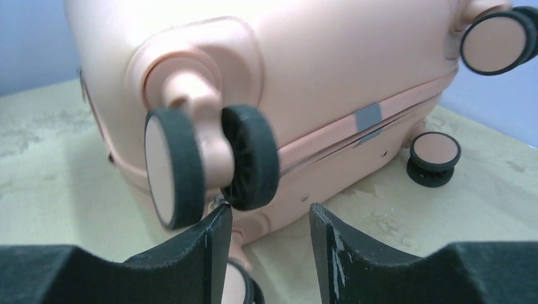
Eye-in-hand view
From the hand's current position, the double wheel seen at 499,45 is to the right.
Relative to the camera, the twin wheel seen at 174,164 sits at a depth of 11 cm.
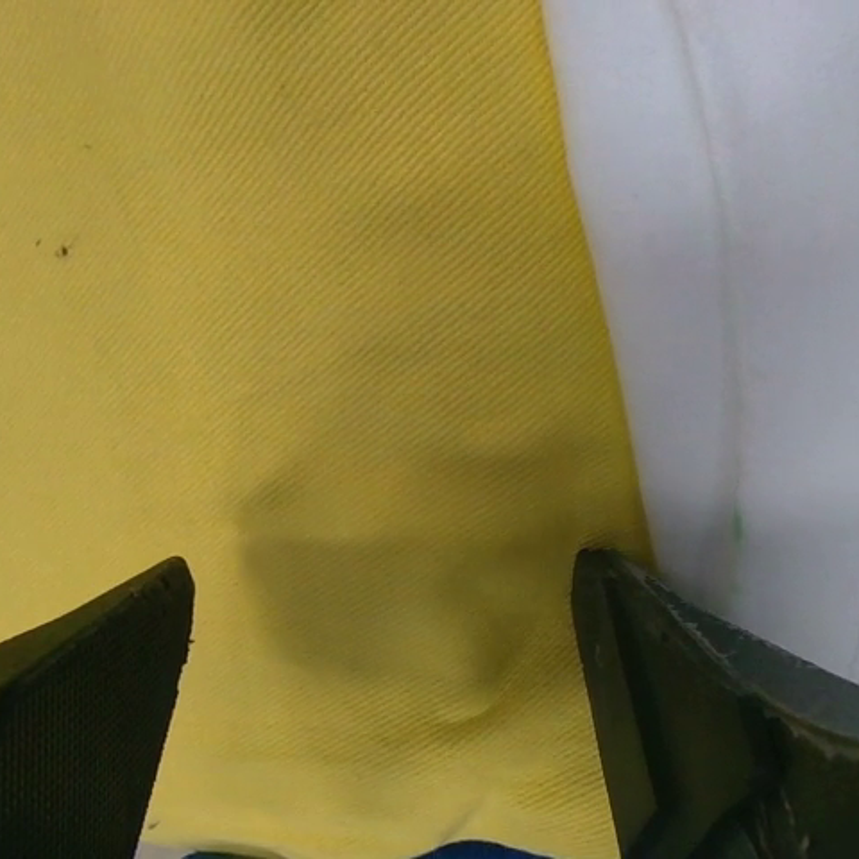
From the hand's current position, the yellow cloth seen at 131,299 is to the left.
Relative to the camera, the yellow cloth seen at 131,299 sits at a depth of 14 cm.
